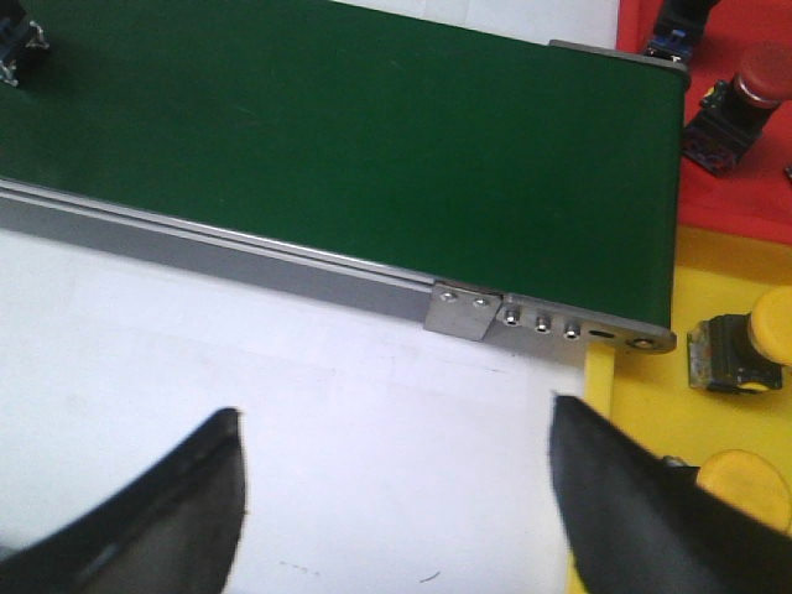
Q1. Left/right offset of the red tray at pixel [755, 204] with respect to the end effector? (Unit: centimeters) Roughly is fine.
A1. 22 cm right

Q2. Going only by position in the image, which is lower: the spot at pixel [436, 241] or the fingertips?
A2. The fingertips

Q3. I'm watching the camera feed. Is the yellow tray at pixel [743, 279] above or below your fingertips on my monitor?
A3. Above

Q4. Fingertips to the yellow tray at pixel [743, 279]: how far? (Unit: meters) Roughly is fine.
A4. 0.32 m

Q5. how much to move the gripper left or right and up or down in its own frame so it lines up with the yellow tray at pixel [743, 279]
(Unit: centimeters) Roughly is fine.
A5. 20 cm right; 5 cm down

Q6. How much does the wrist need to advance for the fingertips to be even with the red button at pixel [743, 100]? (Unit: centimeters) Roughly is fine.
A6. 25 cm

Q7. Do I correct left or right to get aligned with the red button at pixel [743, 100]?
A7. Right

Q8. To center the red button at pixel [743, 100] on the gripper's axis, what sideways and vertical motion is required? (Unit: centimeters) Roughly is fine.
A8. 19 cm right; 5 cm up

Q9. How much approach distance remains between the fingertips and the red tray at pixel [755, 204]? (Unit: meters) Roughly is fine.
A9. 0.28 m

